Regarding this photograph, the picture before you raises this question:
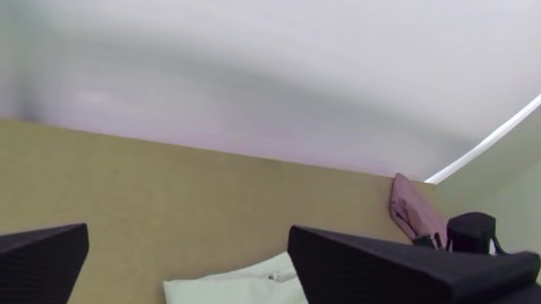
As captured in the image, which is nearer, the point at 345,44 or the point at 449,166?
the point at 345,44

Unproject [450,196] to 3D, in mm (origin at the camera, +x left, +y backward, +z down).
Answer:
(-722, -1203, 169)

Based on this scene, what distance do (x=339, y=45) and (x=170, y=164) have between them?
348 millimetres

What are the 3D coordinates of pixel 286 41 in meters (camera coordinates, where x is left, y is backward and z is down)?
(-0.031, -0.521, -0.173)

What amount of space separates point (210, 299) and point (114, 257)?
5.67 inches

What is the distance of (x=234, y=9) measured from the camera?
445 millimetres

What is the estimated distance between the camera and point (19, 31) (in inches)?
13.97

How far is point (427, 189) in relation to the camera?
3.063ft

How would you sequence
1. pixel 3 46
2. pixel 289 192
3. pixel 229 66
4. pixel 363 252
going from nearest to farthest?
pixel 363 252, pixel 3 46, pixel 229 66, pixel 289 192

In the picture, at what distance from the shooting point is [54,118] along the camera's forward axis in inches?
20.51

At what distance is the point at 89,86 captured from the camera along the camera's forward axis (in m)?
0.486

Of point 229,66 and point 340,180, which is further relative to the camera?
point 340,180

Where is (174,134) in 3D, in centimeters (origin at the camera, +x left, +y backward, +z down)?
(18.8, -65.1, -3.5)

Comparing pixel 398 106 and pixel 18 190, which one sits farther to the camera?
pixel 398 106

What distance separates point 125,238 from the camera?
1.418ft

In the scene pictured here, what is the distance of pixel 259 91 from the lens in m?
0.604

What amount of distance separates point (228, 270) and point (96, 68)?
0.374 metres

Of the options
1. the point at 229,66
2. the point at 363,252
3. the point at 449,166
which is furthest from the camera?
the point at 449,166

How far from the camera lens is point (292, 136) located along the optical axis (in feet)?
2.469

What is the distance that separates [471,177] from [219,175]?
103.0cm

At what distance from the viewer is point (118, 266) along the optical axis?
406mm

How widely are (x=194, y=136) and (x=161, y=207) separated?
0.216 meters

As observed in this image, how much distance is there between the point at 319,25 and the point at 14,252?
1.704 feet
